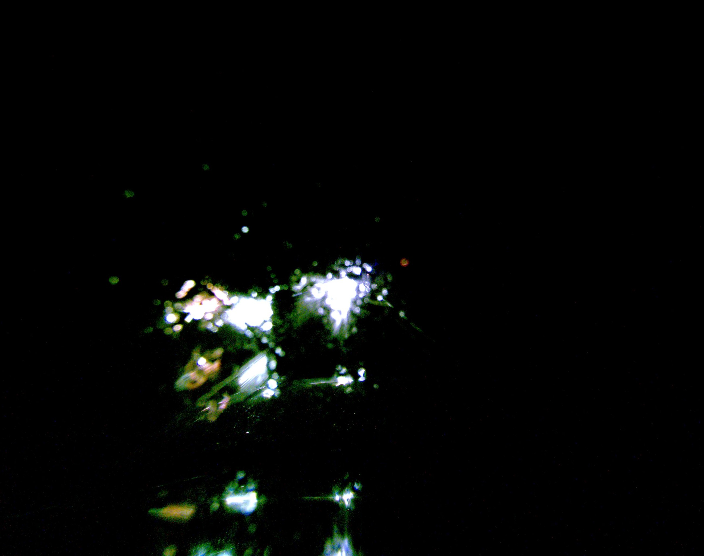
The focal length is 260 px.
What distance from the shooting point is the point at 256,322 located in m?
7.51

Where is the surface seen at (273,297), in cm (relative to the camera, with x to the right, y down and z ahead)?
(-254, 62, 797)

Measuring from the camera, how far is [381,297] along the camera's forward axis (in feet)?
66.5

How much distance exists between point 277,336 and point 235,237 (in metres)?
53.2

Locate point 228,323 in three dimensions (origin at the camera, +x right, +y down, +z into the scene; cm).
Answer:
(-360, 129, 735)

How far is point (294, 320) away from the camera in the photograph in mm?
9488

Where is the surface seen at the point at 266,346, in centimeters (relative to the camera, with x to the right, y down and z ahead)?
(-206, 156, 601)

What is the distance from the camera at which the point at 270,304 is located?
25.9 feet

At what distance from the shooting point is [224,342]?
7143 millimetres

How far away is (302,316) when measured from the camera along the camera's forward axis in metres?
10.1

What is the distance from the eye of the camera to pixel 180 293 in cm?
3964

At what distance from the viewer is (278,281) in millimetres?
9617

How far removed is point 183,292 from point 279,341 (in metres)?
44.1

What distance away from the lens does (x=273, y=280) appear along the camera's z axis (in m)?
9.47
